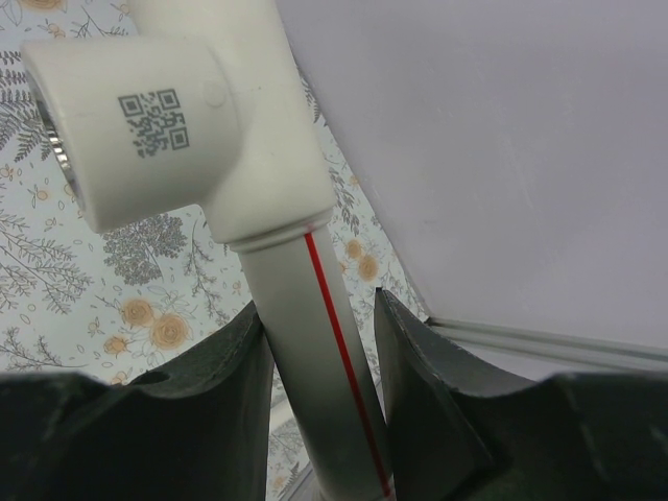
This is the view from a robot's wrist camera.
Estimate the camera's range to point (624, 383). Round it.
3 cm

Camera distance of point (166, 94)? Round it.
8 cm

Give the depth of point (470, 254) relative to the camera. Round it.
59 cm

